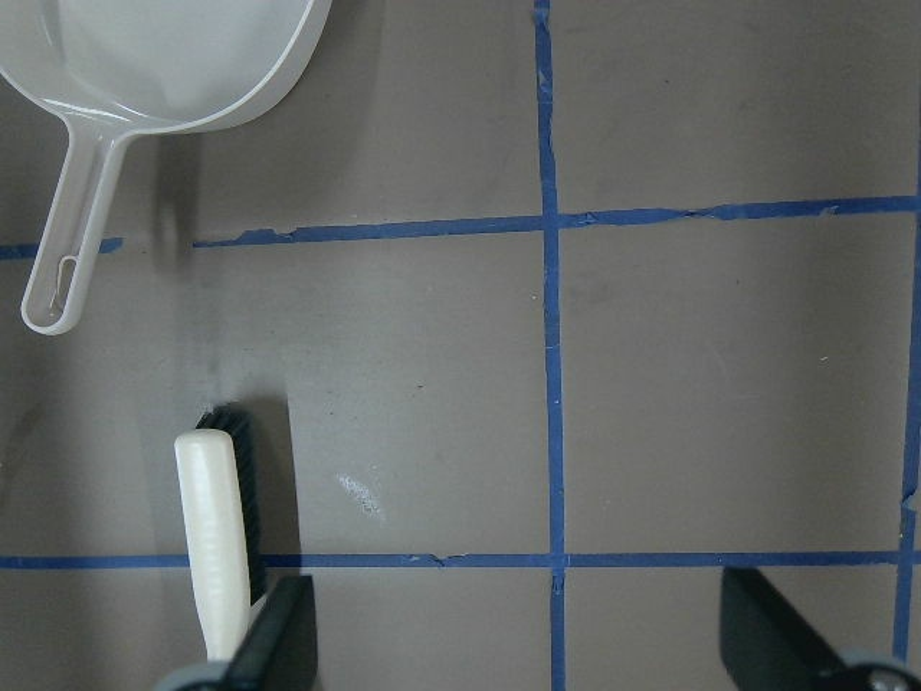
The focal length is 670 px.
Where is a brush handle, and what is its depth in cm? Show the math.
Pixel: (212, 511)
Endpoints: (189, 547), (243, 540)
Apparent size = √((243 - 189)² + (547 - 540)²) = 54 px
Real size ≈ 3.5 cm
Distance = focal length · real size / apparent size = 670 · 3.5 / 54 = 43.4 cm
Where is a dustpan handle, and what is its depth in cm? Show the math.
Pixel: (62, 272)
Endpoints: (47, 333), (99, 124)
Apparent size = √((99 - 47)² + (333 - 124)²) = 215 px
Real size ≈ 13.0 cm
Distance = focal length · real size / apparent size = 670 · 13.0 / 215 = 40.5 cm
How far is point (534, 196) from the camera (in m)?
0.446
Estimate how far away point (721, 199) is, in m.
0.436
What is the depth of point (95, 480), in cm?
50.3
